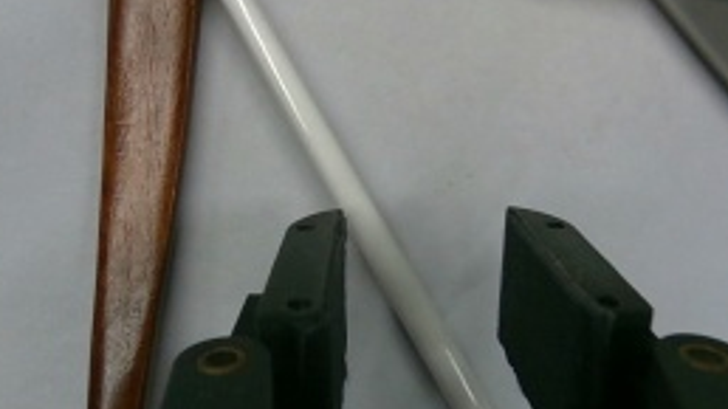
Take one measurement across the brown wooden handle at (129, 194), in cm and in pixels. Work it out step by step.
Real span ≈ 1.3 cm
Endpoints: (102, 193), (175, 197)
Span in pixels = √((175 − 102)² + (197 − 193)²) = 73 px
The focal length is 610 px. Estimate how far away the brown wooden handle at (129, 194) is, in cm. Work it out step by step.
Depth = focal length × real span ÷ span in pixels = 610 × 1.3 ÷ 73 = 10.9 cm
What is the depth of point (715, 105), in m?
0.130
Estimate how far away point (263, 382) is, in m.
0.063
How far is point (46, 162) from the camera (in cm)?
11.3
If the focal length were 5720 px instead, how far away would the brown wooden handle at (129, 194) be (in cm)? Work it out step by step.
Depth = focal length × real span ÷ span in pixels = 5720 × 1.3 ÷ 73 = 101.9 cm
